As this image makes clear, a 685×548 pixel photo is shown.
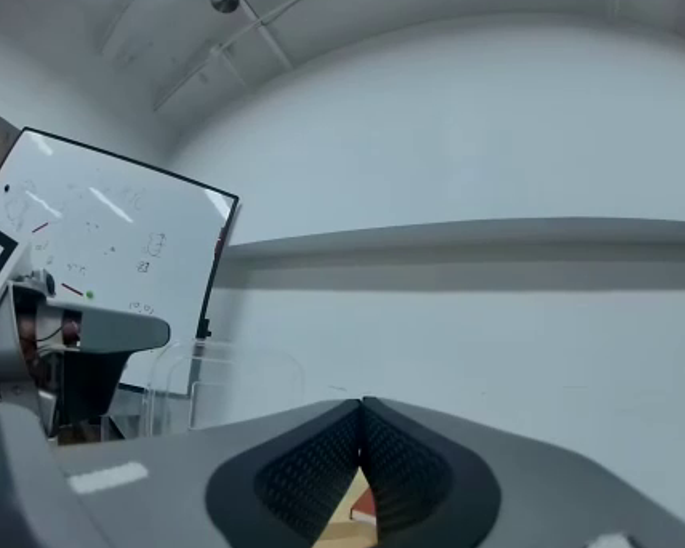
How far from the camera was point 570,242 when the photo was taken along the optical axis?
1.740ft

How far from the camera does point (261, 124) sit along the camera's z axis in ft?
4.349

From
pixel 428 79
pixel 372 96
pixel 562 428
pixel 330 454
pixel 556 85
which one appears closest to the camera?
pixel 330 454

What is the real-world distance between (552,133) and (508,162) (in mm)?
201

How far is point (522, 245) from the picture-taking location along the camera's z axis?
606 mm

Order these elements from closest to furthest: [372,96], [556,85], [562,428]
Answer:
1. [562,428]
2. [556,85]
3. [372,96]

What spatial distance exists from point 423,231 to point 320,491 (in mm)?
663

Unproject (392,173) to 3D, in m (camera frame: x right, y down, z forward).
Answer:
(0.155, -0.317, 0.721)

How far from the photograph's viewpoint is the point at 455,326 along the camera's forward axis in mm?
634

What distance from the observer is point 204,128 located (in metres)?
1.965

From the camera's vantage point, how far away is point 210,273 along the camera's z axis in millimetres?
931

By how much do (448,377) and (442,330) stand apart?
0.132 metres

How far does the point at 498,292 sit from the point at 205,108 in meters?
2.878

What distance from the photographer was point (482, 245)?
2.185ft

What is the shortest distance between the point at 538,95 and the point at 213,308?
1.659 m

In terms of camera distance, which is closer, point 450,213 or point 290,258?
point 450,213

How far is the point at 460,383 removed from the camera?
0.576 metres

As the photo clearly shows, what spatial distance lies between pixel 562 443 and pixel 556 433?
3.3cm

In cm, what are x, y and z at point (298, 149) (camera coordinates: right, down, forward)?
(-20.2, -55.3, 101.4)

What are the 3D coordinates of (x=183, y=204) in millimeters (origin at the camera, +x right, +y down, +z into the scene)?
(-671, -292, 912)

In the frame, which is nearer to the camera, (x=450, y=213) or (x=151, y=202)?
(x=450, y=213)

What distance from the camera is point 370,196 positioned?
731 mm
